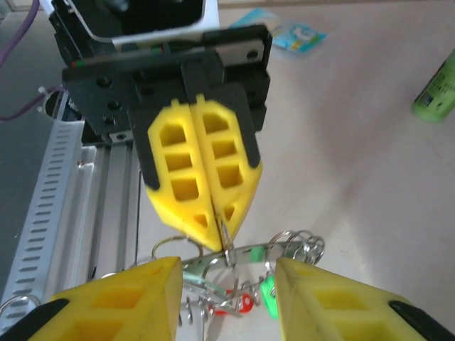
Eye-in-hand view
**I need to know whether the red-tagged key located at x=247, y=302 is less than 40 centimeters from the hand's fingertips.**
Yep

